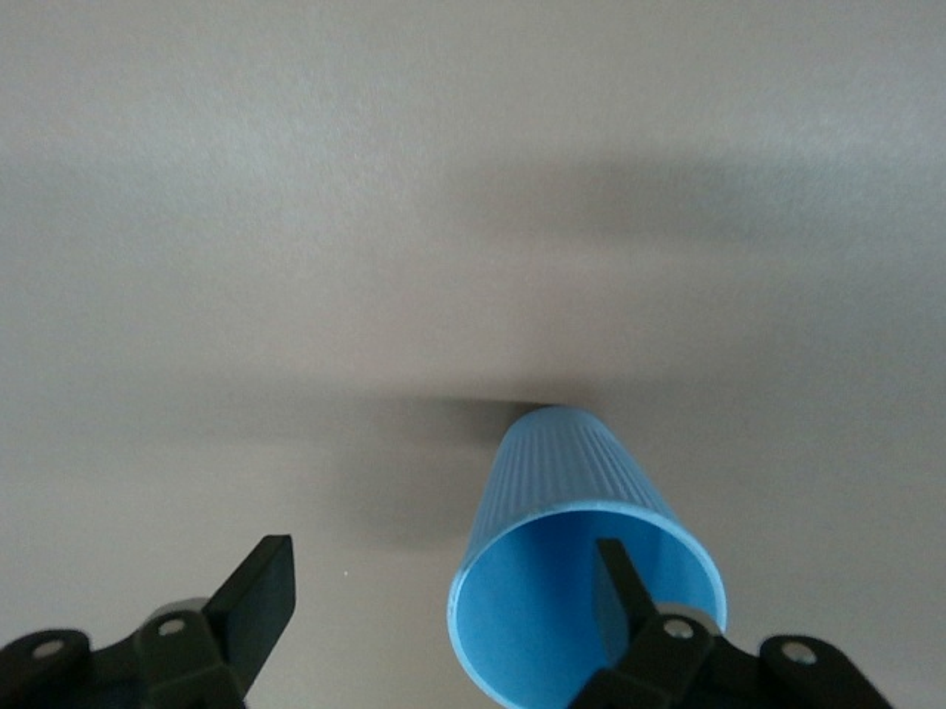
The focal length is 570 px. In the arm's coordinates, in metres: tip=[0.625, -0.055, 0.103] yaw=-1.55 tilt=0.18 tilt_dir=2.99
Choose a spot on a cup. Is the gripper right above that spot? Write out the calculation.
Cup: pixel (569, 473)
Spot straight below the gripper: (441, 577)
Error right in the image ≈ 0.038 m
Error up in the image ≈ 0.026 m
Image right, in the arm's axes = (cos(yaw), sin(yaw)) = (cos(-1.55), sin(-1.55)) = (0.021, -1.000)
Image up, in the arm's axes = (-sin(yaw), cos(yaw)) = (1.000, 0.021)
Move = error right * image right + error up * image up = 0.038 * (0.021, -1.000) + 0.026 * (1.000, 0.021) = (0.027, -0.037) m
New position = tip + move = (0.625, -0.055) + (0.027, -0.037) = (0.652, -0.092) m
Length of the move = sqrt(0.027^2 + (-0.037)^2) = 0.046 m
Lined up (within 0.02 m)? 0.046 >= 0.02, so no
